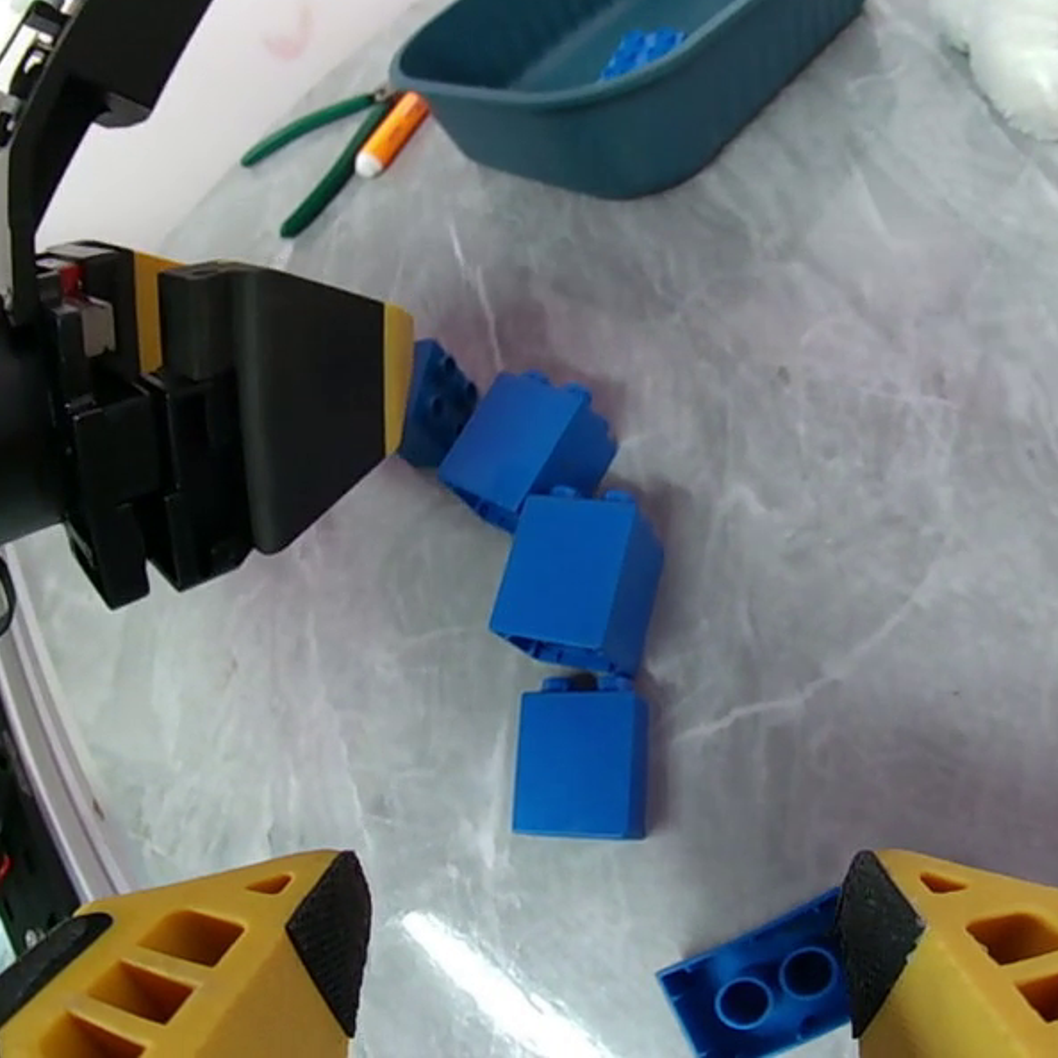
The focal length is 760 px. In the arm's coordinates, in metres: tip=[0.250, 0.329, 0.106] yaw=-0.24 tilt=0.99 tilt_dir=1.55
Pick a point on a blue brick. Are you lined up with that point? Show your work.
Blue brick: pixel (580, 757)
Spot straight below the gripper: (727, 881)
Offset right in the image: about -0.034 m
Offset up in the image: about 0.033 m
Image right, in the arm's axes = (cos(yaw), sin(yaw)) = (cos(-0.24), sin(-0.24)) = (0.971, -0.238)
Image up, in the arm's axes = (-sin(yaw), cos(yaw)) = (0.238, 0.971)
Move = offset right * image right + offset up * image up = -0.034 * (0.971, -0.238) + 0.033 * (0.238, 0.971) = (-0.025, 0.040) m
Target = tip + move = (0.250, 0.329) + (-0.025, 0.040) = (0.225, 0.369) m
Length of the move = sqrt((-0.025)^2 + 0.040^2) = 0.047 m
Lined up (within 0.02 m)? 0.047 >= 0.02, so no
